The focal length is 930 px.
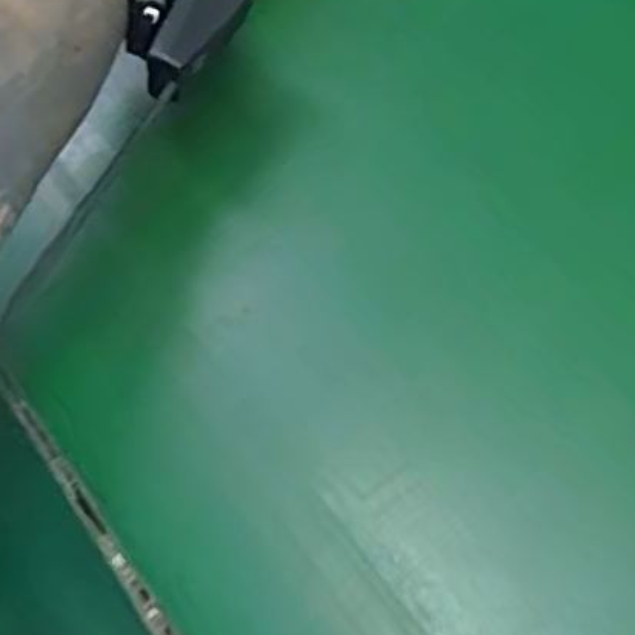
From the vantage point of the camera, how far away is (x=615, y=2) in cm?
68.6

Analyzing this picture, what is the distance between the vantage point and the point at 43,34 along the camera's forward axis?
367 mm

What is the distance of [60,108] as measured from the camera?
379mm

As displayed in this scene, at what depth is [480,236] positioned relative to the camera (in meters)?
0.751

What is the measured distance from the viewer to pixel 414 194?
2.429 feet

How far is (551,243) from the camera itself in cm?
74.3
